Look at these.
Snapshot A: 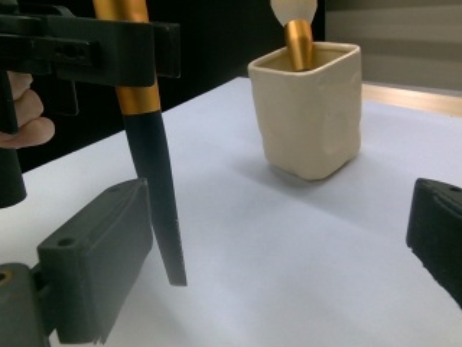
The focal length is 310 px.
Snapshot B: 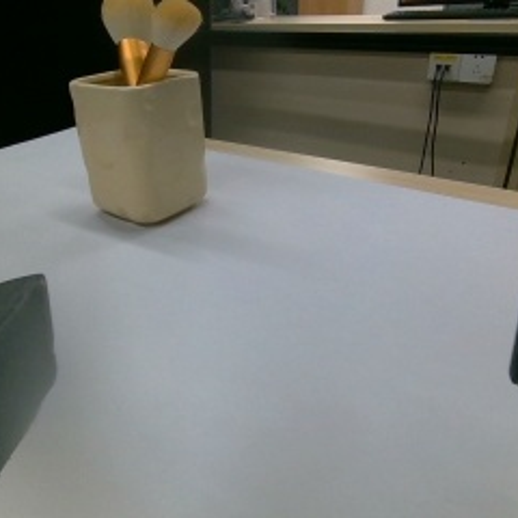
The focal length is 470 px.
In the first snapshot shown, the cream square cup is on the right.
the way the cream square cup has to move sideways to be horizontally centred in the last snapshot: right.
